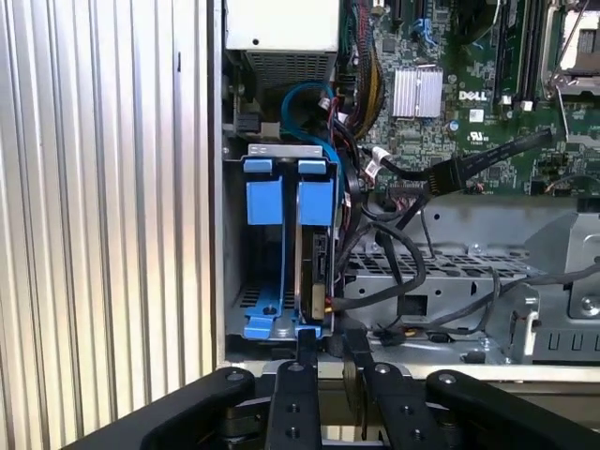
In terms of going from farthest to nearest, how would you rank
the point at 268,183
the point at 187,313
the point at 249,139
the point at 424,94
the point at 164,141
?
the point at 187,313
the point at 164,141
the point at 424,94
the point at 249,139
the point at 268,183

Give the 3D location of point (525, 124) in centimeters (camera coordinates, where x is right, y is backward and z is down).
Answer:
(21.3, -34.8, -9.9)

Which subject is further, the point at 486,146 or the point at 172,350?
the point at 172,350

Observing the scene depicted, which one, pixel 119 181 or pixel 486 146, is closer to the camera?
pixel 486 146

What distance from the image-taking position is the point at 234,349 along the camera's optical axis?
233mm

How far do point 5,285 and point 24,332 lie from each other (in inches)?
2.16

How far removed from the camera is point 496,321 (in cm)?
27.5

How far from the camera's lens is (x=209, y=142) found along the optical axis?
0.680 feet

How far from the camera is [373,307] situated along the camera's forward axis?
295mm

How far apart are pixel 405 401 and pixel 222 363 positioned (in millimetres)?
155

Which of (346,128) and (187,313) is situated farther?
(187,313)

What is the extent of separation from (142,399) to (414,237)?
34.6 centimetres

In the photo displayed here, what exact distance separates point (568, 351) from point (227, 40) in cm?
34.0

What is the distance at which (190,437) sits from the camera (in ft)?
0.315

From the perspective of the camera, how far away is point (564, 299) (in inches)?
11.48

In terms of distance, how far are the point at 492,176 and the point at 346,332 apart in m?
0.278

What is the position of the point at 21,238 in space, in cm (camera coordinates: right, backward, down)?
(-29.2, -38.3, 1.0)

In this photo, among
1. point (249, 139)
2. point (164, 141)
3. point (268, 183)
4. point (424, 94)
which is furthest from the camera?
point (164, 141)

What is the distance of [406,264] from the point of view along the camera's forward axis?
32.9cm

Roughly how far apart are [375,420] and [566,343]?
28.2 centimetres

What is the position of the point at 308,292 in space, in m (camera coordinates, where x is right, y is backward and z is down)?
(0.005, -0.237, 0.041)

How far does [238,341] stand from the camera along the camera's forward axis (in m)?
0.238

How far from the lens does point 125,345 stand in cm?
40.1
